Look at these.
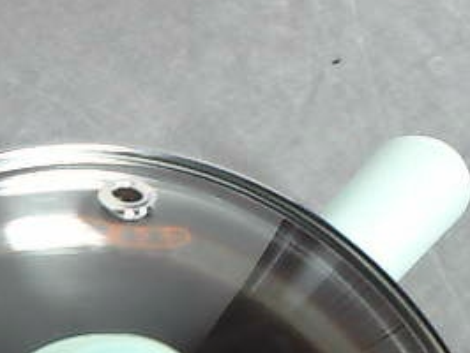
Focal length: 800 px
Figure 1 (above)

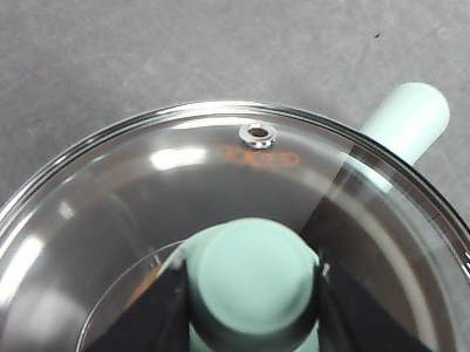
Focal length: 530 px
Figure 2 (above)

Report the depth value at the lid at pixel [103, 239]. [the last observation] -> Roughly 17.7 centimetres.
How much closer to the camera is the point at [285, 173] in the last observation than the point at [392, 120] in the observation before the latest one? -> 24.6 centimetres.
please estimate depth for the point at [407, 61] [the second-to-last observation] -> Roughly 46.5 centimetres.
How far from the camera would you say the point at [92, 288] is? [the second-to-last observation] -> Roughly 18.3 centimetres.
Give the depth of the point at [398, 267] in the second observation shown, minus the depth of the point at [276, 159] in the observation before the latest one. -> -22.6 centimetres.
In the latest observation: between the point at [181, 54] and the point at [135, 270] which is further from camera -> The point at [181, 54].
